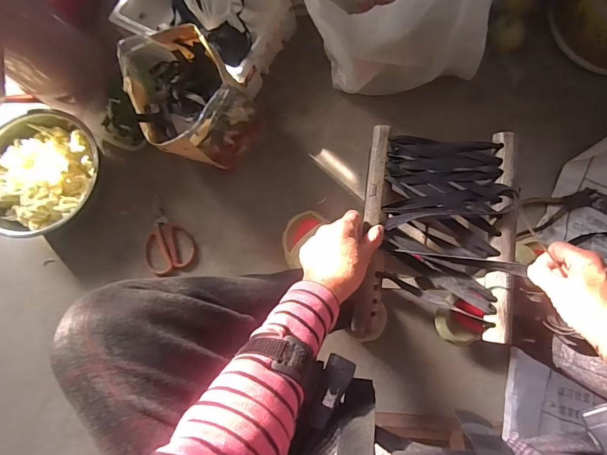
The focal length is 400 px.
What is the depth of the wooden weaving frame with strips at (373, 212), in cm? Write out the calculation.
Edges: (503, 131), (503, 344)
Real size ≈ 27.4 cm
Apparent size = 344 - 131 = 213 px
Distance from the camera = focal length · real size / apparent size = 400 · 27.4 / 213 = 51.5 cm
